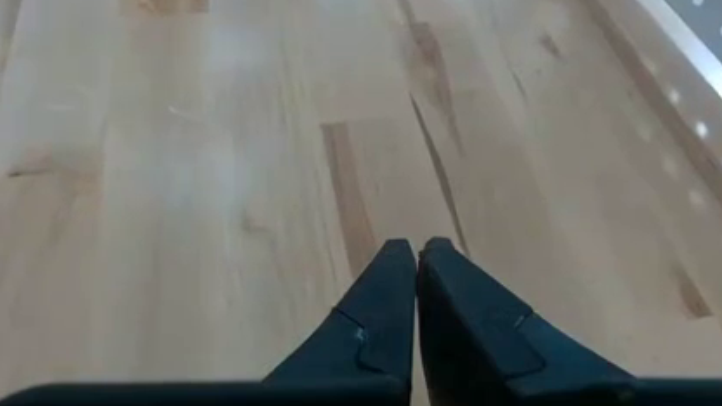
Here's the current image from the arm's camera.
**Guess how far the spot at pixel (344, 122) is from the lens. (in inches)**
9.7 in, roughly.

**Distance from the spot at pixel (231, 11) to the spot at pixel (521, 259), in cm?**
18.4 cm or so.

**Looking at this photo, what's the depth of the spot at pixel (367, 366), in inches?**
Around 2.4 in.

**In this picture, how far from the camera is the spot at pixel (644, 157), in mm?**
The spot at pixel (644, 157) sits about 251 mm away.

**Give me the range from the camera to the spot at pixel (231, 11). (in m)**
Somewhere near 0.281 m.

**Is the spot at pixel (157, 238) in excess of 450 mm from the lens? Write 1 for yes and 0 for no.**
0

